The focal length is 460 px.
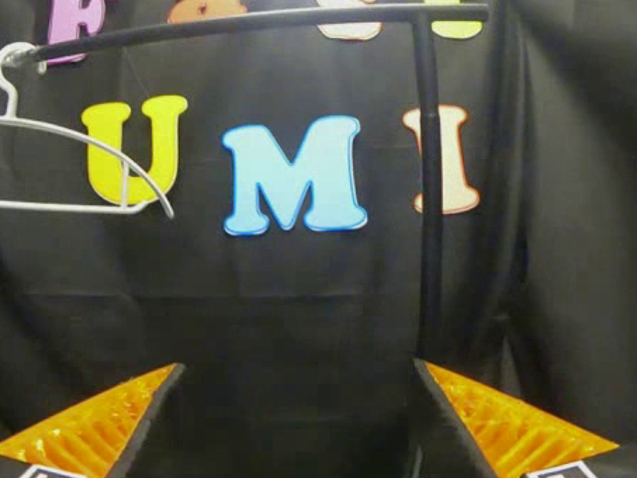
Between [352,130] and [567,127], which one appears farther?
[352,130]

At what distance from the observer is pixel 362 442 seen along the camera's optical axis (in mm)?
1078

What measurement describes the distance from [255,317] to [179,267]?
0.229 m

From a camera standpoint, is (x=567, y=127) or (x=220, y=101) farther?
(x=220, y=101)

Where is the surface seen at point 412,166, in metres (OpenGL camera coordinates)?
(0.234, 0.198, -1.077)

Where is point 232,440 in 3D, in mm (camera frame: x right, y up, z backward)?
(-212, -603, -1051)

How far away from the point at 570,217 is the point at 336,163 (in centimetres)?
57.7

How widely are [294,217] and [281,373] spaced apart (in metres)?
0.437

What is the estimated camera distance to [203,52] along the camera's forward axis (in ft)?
3.594

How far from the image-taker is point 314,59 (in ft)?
3.575

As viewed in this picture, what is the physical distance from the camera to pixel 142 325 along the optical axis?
105.1 cm

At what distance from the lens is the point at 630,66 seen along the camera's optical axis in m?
0.678

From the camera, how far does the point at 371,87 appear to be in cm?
108.3

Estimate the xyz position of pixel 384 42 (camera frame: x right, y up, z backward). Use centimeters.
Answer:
(18.3, 58.6, -108.4)

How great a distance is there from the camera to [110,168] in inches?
42.19

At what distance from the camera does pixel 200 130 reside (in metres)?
1.088

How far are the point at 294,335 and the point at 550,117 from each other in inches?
33.98

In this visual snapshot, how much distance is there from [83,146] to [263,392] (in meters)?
0.867

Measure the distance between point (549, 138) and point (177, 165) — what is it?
3.037 feet

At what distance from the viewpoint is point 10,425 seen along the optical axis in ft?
3.351
